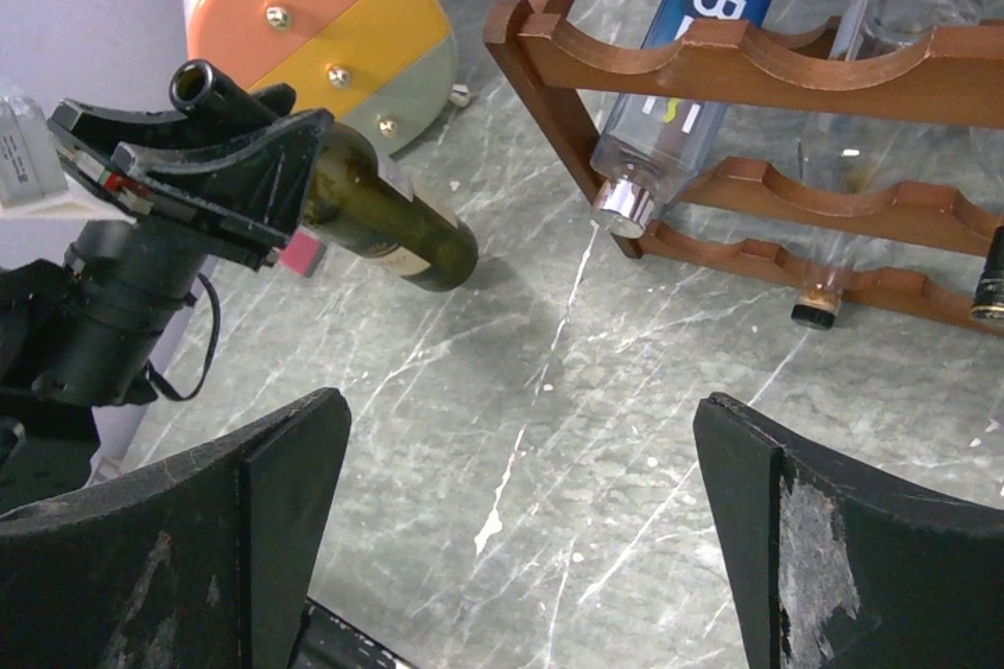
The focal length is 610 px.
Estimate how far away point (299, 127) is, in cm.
34.3
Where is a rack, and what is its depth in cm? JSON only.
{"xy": [969, 77], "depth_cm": 22.0}
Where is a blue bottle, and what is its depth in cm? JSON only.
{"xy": [657, 138], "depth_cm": 33.7}
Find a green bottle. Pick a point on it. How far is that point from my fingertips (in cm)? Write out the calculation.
Where the fingertips would meet: pixel (520, 407), depth ≈ 14.9 cm
Green bottle: pixel (366, 209), depth ≈ 43.2 cm
Ahead = object depth - fingertip depth = 43.2 - 14.9 = 28.3 cm
Right of the fingertips ≈ -12.1 cm
Down from the fingertips ≈ -10.6 cm
Straight-line distance = sqrt(ahead^2 + right^2 + down^2) = sqrt(28.3^2 + (-12.1)^2 + (-10.6)^2) = 32.6 cm
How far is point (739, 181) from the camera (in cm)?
35.5
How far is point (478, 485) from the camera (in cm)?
52.5
